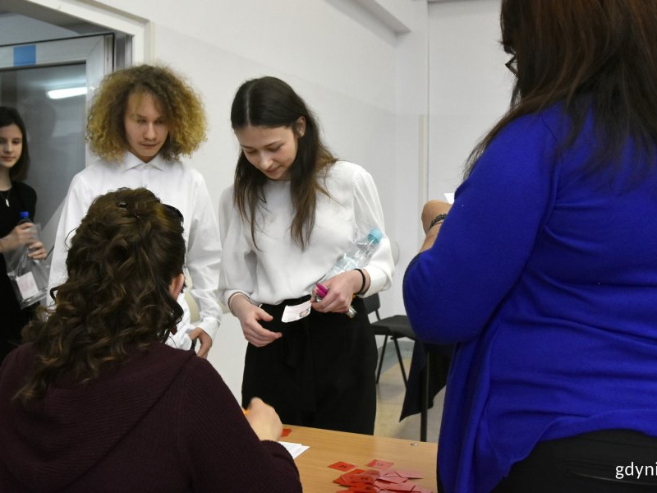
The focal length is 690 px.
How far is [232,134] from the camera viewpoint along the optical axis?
4.11m

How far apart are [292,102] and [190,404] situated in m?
1.15

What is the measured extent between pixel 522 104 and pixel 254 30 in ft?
12.2

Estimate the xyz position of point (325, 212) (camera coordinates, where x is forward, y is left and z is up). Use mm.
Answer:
(2012, 8, 99)

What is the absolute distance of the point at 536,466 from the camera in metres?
0.86

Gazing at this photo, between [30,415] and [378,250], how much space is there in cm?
121

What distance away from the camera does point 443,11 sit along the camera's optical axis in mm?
7194

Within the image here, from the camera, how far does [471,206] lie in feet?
2.96

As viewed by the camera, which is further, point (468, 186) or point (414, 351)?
point (414, 351)

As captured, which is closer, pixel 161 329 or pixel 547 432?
pixel 547 432

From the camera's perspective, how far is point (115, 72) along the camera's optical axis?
239cm

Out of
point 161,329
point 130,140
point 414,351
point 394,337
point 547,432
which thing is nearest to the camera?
point 547,432

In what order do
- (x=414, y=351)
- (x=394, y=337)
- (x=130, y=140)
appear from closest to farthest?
(x=130, y=140) → (x=414, y=351) → (x=394, y=337)

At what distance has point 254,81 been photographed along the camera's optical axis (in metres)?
1.93

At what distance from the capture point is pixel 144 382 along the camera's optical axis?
39.4 inches

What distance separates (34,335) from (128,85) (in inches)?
54.9

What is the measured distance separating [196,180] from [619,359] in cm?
178

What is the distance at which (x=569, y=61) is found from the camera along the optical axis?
904mm

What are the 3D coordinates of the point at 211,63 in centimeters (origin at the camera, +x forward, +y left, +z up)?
(390, 66, 103)

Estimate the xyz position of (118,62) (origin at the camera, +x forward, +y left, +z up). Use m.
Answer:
(3.29, 0.99, 0.87)

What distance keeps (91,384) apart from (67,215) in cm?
130

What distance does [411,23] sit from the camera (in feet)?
23.1
